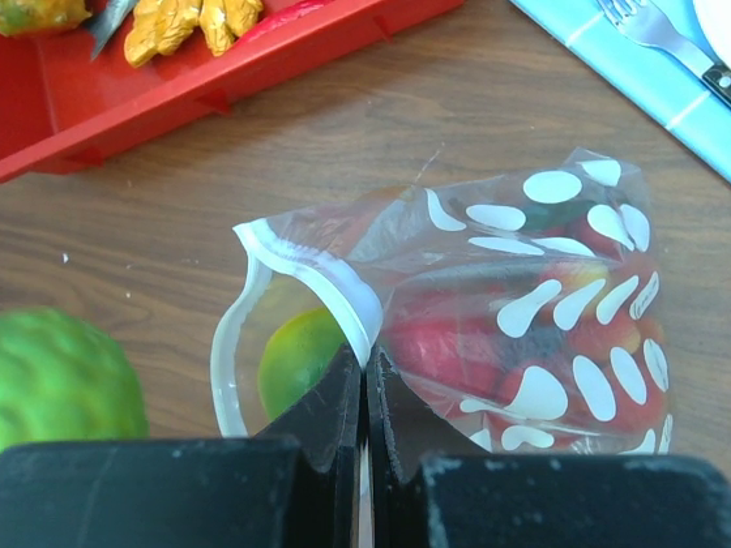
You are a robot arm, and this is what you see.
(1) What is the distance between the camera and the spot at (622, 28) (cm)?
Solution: I'd say 33 centimetres.
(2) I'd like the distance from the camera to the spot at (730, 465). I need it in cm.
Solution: Roughly 31 centimetres from the viewpoint.
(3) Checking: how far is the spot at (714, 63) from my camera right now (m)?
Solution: Its depth is about 0.31 metres.
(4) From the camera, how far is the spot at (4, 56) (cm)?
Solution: The camera is 48 centimetres from the spot at (4, 56).
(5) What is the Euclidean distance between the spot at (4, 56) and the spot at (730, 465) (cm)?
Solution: It comes to 67 centimetres.
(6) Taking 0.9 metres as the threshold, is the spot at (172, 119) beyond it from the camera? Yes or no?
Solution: No.
